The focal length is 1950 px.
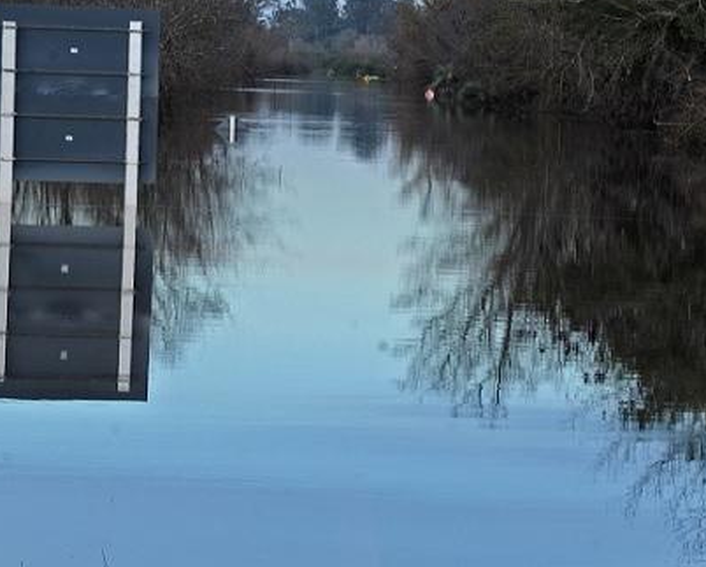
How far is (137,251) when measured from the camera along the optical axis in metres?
19.8

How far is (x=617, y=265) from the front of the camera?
20662 mm

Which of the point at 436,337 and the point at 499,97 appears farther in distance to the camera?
the point at 499,97

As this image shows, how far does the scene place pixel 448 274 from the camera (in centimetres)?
1967

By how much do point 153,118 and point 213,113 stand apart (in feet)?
143

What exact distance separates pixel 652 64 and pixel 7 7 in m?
29.9

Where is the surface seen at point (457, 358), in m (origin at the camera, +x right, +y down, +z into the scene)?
(0.75, 0.54, 14.12)

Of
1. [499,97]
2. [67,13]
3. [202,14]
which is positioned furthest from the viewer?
[499,97]

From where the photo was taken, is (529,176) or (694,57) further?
(694,57)

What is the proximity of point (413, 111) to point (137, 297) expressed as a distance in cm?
6126

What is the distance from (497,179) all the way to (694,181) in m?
3.81

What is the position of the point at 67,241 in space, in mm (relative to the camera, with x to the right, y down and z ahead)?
(-2881, -426, 19704)

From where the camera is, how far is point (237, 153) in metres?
40.4

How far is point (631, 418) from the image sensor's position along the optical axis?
38.2 feet

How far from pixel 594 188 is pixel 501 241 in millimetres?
10797

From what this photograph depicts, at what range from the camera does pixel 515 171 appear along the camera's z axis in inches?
1524

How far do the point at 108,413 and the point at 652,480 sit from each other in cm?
323

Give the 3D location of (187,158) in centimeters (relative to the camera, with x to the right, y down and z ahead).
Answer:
(-316, -237, 3713)

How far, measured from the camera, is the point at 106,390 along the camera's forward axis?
11.8 meters

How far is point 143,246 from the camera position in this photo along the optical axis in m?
20.3

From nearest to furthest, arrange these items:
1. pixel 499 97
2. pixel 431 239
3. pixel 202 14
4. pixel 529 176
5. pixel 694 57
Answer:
pixel 431 239
pixel 529 176
pixel 694 57
pixel 202 14
pixel 499 97

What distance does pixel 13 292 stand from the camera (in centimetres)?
1559
